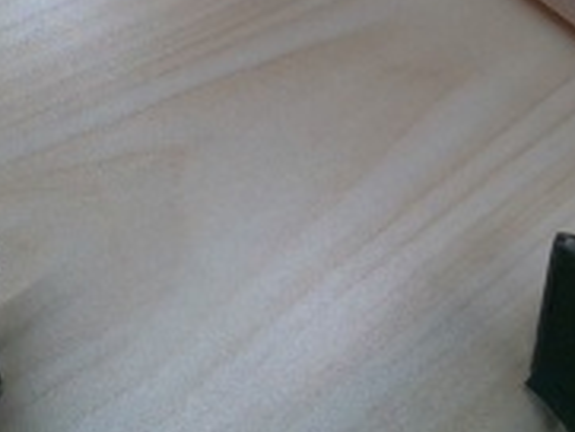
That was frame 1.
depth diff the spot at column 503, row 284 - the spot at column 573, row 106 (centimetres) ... -2.1
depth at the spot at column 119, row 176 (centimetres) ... 11.7
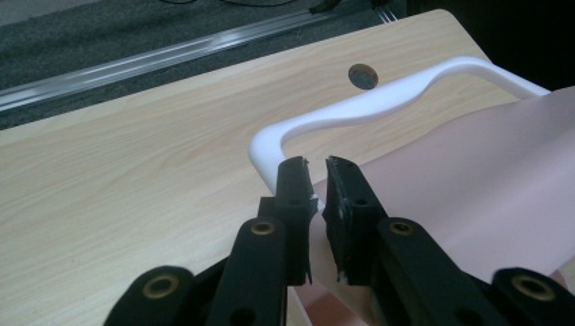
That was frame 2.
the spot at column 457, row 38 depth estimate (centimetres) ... 52.5
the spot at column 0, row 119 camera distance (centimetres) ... 101.8
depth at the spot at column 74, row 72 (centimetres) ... 110.4
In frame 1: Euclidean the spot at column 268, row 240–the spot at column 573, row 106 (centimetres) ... 6.5
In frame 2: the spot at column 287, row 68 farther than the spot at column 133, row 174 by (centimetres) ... 9.1
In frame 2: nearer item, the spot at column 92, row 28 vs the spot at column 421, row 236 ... spot at column 421, row 236
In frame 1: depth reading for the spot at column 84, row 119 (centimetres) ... 12.2
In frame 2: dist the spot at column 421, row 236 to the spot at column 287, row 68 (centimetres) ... 40.8
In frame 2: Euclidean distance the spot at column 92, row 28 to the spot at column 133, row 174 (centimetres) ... 116.8
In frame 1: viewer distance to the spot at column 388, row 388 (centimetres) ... 10.5
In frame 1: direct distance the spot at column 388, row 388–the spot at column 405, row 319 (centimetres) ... 1.2
